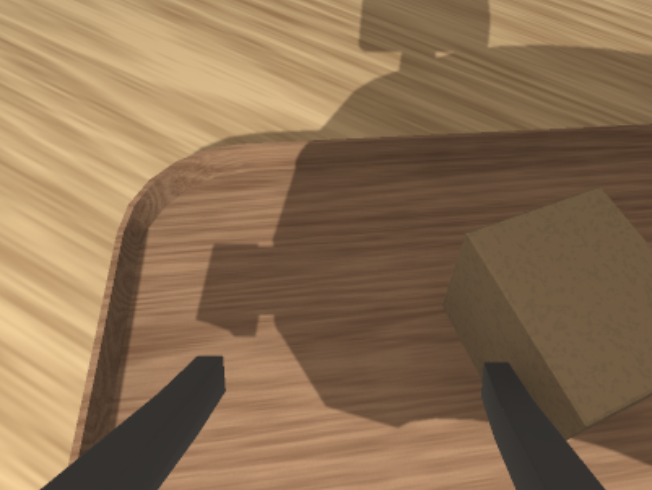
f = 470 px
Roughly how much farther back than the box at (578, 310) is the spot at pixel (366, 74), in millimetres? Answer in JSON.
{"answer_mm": 146}
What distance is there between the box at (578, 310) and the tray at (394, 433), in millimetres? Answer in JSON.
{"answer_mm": 75}
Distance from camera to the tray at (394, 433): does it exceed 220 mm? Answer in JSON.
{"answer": false}
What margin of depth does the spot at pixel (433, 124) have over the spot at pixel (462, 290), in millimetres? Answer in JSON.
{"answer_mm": 88}
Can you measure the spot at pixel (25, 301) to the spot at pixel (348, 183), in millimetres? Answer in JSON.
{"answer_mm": 135}
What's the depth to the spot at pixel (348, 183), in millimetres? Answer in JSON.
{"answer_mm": 222}
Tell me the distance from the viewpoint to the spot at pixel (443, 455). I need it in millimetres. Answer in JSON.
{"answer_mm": 154}
